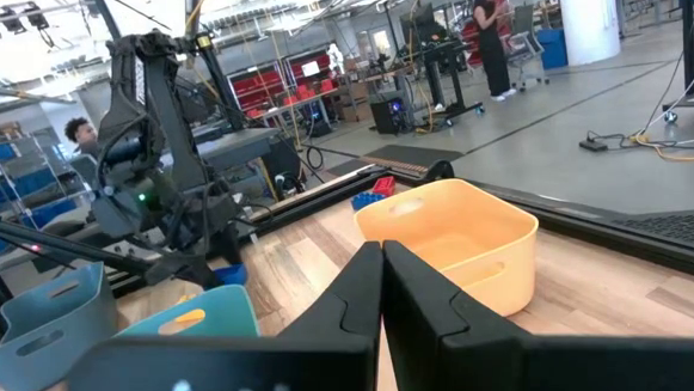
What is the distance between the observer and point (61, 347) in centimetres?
46.1

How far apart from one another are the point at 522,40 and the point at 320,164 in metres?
3.029

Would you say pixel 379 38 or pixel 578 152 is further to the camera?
pixel 379 38

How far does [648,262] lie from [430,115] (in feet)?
15.729

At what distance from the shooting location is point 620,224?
407 millimetres

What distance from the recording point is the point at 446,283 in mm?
77

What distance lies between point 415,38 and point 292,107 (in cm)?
172.4

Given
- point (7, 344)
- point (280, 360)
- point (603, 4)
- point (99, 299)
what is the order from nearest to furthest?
1. point (280, 360)
2. point (7, 344)
3. point (99, 299)
4. point (603, 4)

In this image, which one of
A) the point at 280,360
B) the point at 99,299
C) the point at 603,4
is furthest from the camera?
the point at 603,4

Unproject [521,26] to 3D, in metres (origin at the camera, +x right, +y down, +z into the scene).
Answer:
(2.211, -2.136, 4.844)

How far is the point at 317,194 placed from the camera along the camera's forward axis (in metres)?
0.850

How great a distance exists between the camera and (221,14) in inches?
177.75

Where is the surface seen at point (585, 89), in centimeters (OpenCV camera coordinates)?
(281.9, -125.5, 450.8)

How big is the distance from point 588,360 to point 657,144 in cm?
346.2

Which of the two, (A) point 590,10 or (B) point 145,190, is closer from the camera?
(B) point 145,190

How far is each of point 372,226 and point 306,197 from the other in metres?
0.380

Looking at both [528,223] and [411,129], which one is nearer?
[528,223]

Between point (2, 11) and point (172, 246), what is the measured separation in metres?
5.185

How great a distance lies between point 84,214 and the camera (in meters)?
1.125

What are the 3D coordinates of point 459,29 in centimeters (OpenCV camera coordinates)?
(142.1, -210.2, 484.6)

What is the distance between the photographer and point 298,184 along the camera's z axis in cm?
173.1

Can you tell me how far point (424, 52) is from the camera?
4.604 m

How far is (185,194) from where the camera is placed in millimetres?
558
